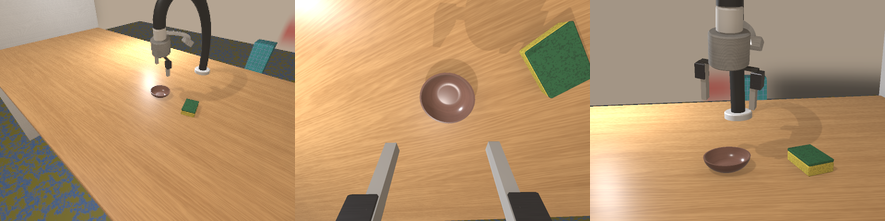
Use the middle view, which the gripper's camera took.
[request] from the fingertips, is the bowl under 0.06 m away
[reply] No.
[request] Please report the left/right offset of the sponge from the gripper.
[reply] 0.160 m to the right.
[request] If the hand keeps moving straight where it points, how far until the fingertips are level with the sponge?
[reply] About 0.104 m.
